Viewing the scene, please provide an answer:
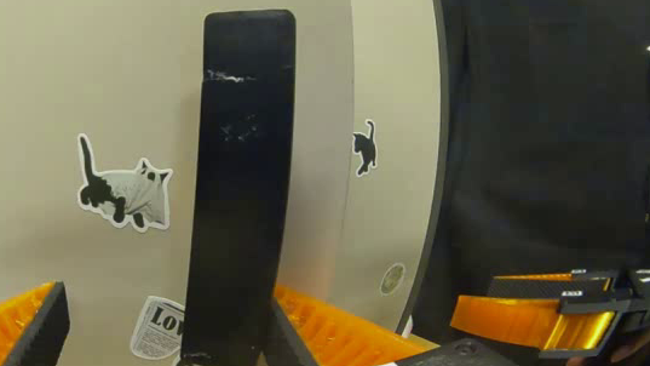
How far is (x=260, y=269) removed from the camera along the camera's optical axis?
0.125 meters

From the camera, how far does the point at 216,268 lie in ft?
0.414

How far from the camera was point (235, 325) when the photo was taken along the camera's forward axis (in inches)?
5.14

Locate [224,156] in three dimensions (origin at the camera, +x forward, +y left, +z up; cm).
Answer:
(11.9, 3.2, 0.9)

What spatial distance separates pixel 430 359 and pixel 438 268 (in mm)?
727

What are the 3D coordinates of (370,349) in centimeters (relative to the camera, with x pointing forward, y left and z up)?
(11.0, -1.9, -5.7)

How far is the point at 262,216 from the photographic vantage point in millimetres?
122

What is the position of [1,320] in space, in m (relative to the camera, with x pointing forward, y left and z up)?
(0.086, 0.094, -0.058)

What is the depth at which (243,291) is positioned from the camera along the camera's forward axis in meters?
0.128

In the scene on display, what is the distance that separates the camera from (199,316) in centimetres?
13.0

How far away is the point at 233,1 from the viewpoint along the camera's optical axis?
0.136 m

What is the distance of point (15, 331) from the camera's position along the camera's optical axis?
0.285ft

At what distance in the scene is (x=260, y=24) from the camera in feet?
0.364
